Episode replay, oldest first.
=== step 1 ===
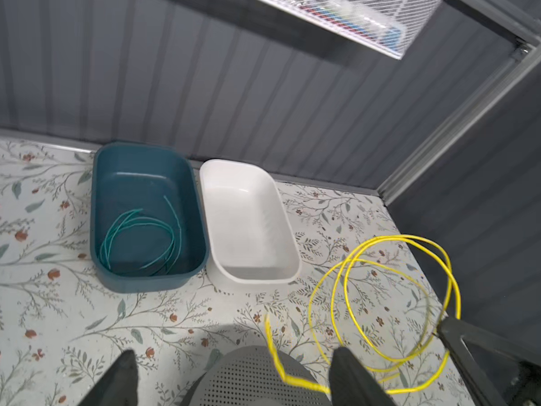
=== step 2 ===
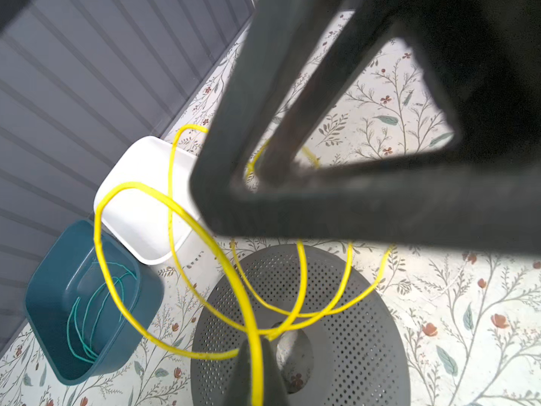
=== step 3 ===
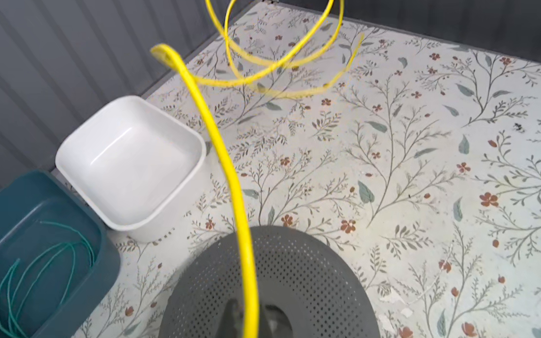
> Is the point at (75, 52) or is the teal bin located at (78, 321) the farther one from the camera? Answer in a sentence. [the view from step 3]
Measured from the camera, the farther of the point at (75, 52) and the teal bin located at (78, 321) is the point at (75, 52).
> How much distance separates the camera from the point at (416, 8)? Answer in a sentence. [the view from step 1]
From the lens, the point at (416, 8) is about 0.427 metres away.
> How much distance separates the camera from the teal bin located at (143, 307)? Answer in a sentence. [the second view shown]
The camera is separated from the teal bin located at (143, 307) by 0.336 metres.
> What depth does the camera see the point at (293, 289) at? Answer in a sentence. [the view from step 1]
The point at (293, 289) lies at roughly 0.573 metres from the camera.
